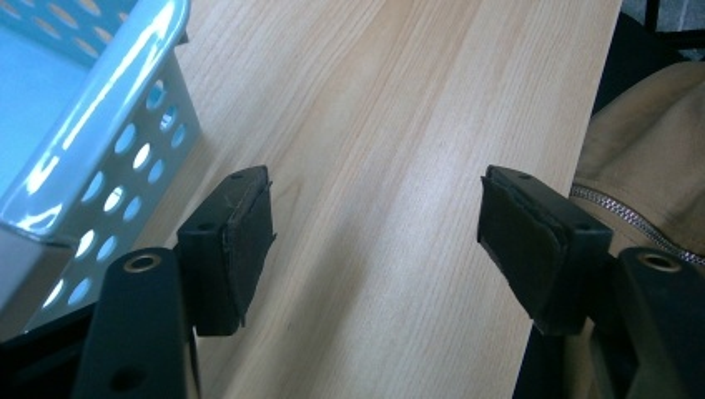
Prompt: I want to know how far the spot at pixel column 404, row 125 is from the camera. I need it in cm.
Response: around 17.6 centimeters

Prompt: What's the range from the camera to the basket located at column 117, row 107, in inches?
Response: around 2.9 inches

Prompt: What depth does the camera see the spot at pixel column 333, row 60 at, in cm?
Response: around 17.6 centimeters

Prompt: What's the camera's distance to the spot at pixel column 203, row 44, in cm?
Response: around 16.5 centimeters

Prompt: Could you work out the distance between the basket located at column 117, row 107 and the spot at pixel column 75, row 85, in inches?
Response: around 4.1 inches

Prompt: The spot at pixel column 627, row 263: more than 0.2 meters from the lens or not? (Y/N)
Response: N

